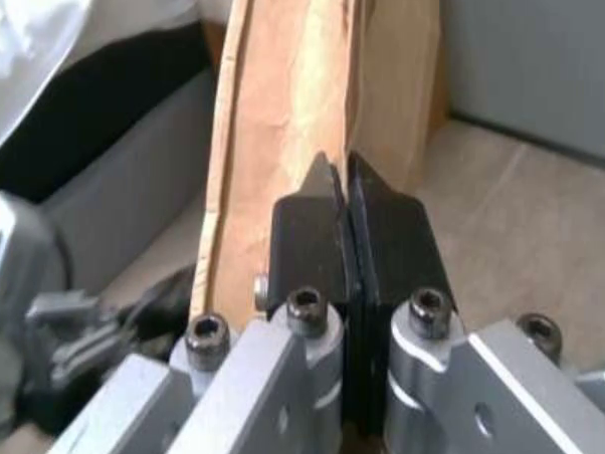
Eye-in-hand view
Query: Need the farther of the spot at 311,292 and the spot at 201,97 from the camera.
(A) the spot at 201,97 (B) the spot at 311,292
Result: A
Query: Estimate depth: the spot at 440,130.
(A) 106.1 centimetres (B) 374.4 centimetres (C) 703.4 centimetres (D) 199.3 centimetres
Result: A
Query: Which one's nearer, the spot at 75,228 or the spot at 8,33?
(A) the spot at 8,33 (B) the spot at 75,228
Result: A
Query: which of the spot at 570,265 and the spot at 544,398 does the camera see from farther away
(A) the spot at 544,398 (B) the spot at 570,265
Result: B
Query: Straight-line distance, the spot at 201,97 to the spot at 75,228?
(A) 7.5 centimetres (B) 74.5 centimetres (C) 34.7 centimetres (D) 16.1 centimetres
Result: C
